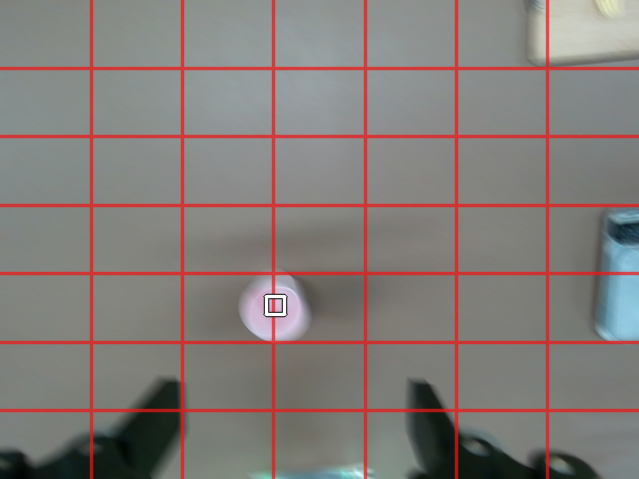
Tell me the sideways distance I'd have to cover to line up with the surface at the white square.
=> To be in line with the surface at the white square, the fingertips should slide 5.8 cm to the left.
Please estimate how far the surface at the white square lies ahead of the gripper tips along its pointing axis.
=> Measured along the approach axis, the fingertips are short of the surface at the white square by 38.0 cm.
